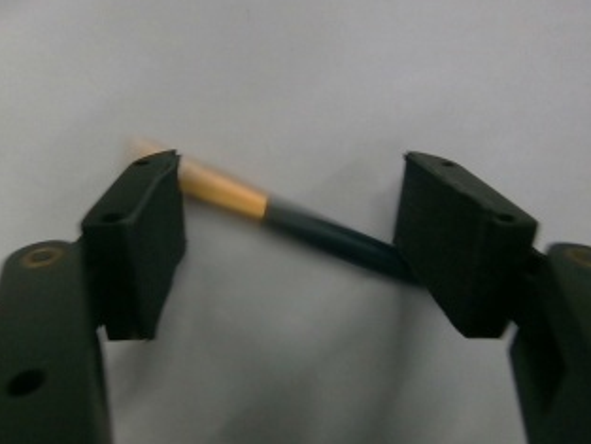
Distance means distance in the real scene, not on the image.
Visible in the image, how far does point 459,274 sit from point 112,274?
0.203 ft

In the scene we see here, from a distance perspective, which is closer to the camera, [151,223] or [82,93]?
[151,223]

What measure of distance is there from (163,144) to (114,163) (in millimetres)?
14

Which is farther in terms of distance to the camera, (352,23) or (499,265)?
(352,23)

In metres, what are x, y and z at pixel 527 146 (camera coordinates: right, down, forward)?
(0.063, -0.021, 0.116)

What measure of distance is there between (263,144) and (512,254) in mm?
65

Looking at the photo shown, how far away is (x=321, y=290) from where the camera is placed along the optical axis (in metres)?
0.11

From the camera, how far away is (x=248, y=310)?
0.10 metres

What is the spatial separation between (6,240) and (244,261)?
62 millimetres

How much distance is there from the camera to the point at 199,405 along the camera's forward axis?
99mm

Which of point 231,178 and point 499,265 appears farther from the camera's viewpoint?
point 231,178

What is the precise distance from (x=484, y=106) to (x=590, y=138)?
3.0 centimetres

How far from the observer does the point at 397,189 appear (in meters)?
0.11

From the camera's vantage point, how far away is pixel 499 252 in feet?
0.23

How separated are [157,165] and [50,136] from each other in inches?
1.68

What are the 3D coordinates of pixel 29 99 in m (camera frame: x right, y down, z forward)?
(-0.073, -0.034, 0.107)

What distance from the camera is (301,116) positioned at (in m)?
0.11

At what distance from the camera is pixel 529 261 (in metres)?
0.07

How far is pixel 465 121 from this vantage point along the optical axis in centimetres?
11.6

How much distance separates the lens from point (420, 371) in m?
0.10

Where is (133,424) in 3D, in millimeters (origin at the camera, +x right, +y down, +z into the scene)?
(-40, 49, 97)
